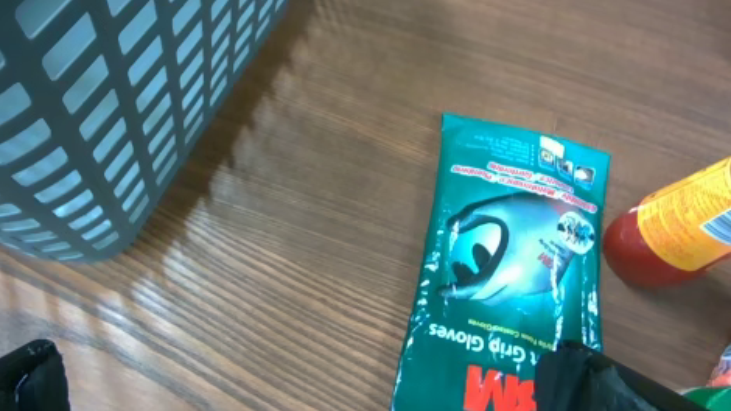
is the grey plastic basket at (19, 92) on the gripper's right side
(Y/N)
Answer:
N
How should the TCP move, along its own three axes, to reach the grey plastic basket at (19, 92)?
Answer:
left 97 mm, up 27 mm, forward 95 mm
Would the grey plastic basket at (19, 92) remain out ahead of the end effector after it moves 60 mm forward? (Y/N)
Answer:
Y
